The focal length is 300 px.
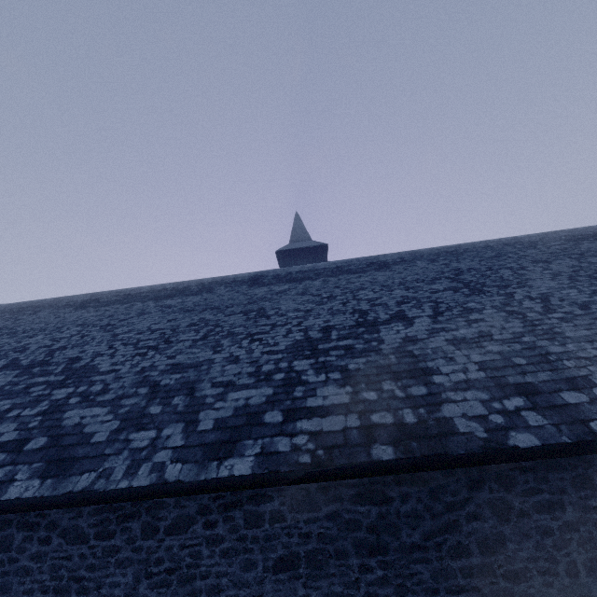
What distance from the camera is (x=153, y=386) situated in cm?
672

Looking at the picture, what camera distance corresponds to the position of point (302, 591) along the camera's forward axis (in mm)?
4094

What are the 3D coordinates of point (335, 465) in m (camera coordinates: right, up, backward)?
(0.54, -2.45, -4.37)

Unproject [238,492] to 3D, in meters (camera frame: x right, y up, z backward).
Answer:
(-0.91, -2.94, -4.53)

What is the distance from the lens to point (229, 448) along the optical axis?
491cm

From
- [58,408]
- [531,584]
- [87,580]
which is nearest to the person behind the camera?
[531,584]

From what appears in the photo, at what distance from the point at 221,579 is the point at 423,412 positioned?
12.7ft

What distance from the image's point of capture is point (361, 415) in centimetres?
515

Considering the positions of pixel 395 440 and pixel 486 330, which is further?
pixel 486 330

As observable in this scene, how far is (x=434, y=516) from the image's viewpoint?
13.9 feet

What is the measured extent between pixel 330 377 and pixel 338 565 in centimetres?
288

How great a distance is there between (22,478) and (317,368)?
17.6 ft

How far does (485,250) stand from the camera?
11648mm

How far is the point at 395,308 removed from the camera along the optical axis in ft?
27.6

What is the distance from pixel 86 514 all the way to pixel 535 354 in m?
8.36

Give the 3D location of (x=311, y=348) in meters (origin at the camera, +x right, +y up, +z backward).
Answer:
(0.30, -1.20, -7.21)

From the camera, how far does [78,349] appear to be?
8.79 m

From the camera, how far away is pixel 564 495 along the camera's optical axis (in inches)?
165

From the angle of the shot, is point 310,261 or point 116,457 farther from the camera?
point 310,261

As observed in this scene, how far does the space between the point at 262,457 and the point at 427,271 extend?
8.53 m

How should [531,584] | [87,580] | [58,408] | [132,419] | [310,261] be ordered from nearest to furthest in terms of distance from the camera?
1. [531,584]
2. [87,580]
3. [132,419]
4. [58,408]
5. [310,261]

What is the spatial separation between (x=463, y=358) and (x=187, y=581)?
596 cm

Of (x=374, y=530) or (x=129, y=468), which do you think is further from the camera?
(x=129, y=468)
